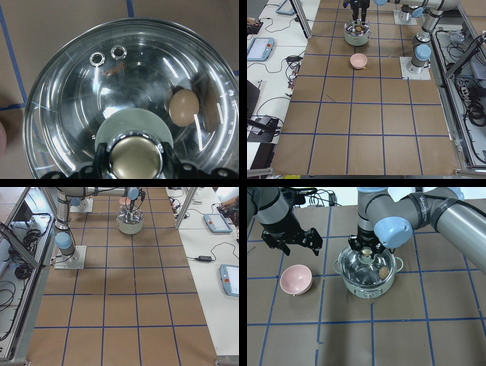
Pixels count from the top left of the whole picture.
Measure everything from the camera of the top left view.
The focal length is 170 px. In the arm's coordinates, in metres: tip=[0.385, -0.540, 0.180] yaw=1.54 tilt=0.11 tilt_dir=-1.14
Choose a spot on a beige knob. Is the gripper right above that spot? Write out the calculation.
Beige knob: pixel (134, 156)
Where the gripper would land: (132, 152)
Error right in the picture ≈ 0.002 m
Error up in the picture ≈ 0.011 m, after correcting for the viewing angle (in raw pixels, the point is below the landing spot)
Picture right, in the arm's axes = (cos(yaw), sin(yaw)) = (cos(1.54), sin(1.54)) = (0.031, 1.000)
Picture up, in the arm's axes = (-sin(yaw), cos(yaw)) = (-1.000, 0.031)
Move = error right × picture right + error up × picture up = 0.002 × (0.031, 1.000) + 0.011 × (-1.000, 0.031) = (-0.011, 0.002) m
Goal = tip + move = (0.385, -0.540) + (-0.011, 0.002) = (0.374, -0.538) m
Distance to move = √((-0.011)² + 0.002²) = 0.011 m
Lined up (within 0.02 m)? 0.011 < 0.02, so yes
